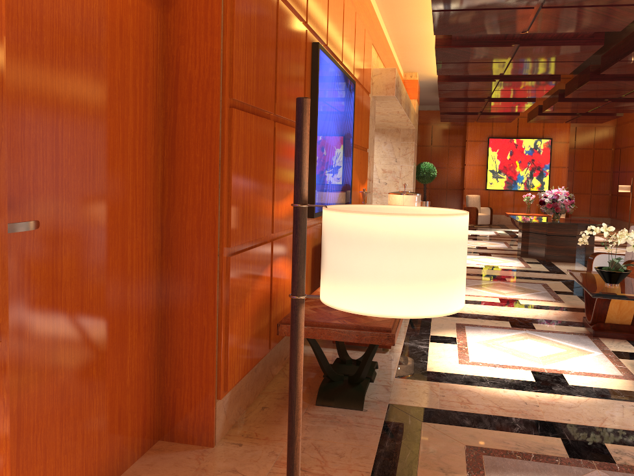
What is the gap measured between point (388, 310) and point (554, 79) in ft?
34.3

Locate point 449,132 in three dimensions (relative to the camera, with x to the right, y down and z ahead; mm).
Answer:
(4933, -3942, 21254)

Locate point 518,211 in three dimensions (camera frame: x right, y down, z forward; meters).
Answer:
(6.64, -0.88, 18.91)

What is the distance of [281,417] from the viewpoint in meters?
3.59

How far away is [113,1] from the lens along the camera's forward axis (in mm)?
2553

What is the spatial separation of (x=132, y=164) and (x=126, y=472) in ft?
5.00

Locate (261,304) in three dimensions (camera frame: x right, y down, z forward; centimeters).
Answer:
(-36, 43, 373)

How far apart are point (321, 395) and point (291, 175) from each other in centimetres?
158

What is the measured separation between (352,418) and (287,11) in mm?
2736

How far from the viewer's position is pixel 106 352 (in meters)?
2.68

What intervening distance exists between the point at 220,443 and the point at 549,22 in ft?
18.7

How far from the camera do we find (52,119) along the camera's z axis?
2212 millimetres

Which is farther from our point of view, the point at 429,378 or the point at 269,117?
the point at 429,378

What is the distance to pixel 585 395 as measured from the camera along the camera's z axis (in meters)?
4.09

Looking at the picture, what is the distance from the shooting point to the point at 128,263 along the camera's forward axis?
2816mm

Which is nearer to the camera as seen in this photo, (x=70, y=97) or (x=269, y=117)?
(x=70, y=97)

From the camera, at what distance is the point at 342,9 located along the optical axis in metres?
5.92

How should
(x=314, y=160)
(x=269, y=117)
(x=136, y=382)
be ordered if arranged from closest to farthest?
(x=136, y=382) < (x=269, y=117) < (x=314, y=160)

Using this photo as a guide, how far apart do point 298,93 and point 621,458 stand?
315 centimetres

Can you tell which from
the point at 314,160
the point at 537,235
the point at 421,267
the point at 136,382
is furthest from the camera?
the point at 537,235

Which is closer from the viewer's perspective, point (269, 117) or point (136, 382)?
point (136, 382)

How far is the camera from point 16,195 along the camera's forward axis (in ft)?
6.74

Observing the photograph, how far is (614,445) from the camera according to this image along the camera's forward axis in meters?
3.34
